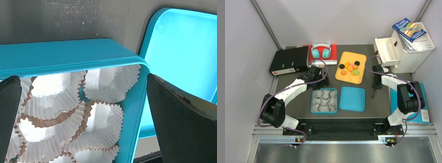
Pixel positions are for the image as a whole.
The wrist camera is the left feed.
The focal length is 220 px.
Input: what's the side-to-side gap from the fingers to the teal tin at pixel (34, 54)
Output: left 4.0 cm
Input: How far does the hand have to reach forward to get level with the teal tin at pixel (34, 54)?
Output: 3.2 cm
